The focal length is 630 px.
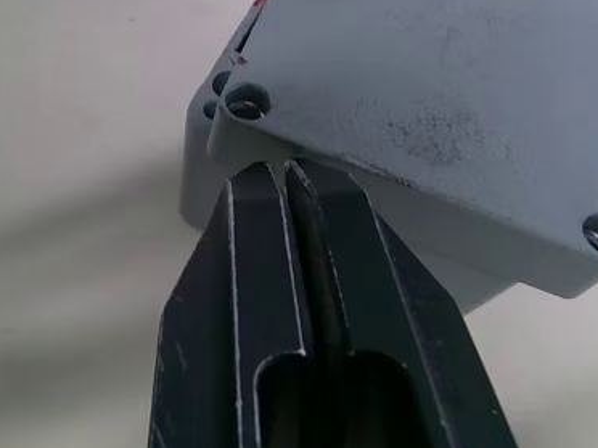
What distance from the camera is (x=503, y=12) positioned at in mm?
122

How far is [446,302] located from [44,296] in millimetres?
94

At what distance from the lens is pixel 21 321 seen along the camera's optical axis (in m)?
0.13

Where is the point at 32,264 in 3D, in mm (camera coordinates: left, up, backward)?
(59, -9, -135)

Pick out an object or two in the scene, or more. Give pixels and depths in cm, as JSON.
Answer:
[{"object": "box", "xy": [206, 153], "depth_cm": 11.1}, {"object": "grey lid", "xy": [447, 90], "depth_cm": 10.9}]

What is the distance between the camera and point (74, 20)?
0.17 m

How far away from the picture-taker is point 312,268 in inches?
2.92

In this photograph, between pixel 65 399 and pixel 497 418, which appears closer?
pixel 497 418

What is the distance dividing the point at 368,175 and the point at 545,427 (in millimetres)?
78

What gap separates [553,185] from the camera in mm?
103

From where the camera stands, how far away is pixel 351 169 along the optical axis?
9.8 cm

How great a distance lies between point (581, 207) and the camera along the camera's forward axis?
102 mm

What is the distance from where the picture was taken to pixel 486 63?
0.11 meters

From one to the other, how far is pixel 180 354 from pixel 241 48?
0.200ft

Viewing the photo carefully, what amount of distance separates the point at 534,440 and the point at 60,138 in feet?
0.41

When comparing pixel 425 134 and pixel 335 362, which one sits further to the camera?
pixel 425 134

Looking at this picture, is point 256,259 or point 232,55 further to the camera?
point 232,55

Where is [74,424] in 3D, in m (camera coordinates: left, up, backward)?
(0.044, -0.039, -0.124)
